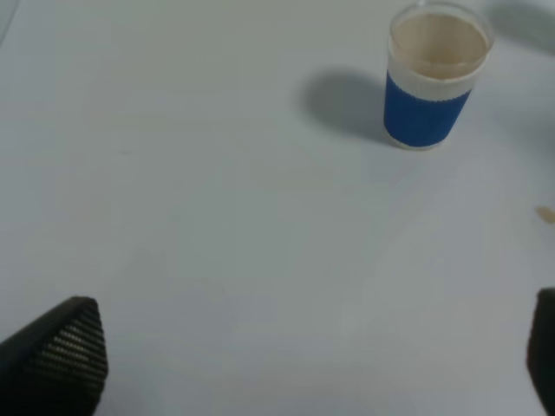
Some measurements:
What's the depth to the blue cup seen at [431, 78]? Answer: It's 14.2 inches away.
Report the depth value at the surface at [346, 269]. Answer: Its depth is about 14.3 inches.
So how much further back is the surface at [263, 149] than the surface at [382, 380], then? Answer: Roughly 4.8 inches farther from the camera.
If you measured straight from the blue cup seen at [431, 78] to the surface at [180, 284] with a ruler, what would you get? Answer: Roughly 8.7 inches.
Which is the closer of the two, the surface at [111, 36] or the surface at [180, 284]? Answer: The surface at [180, 284] is nearer the lens.
